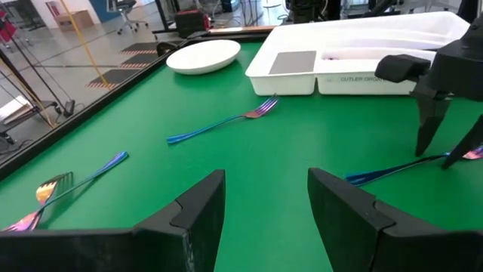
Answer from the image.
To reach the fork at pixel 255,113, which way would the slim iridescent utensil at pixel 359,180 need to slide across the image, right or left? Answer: left
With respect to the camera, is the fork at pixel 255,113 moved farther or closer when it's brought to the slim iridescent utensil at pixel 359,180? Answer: closer
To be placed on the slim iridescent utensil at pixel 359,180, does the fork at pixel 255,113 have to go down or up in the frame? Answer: down
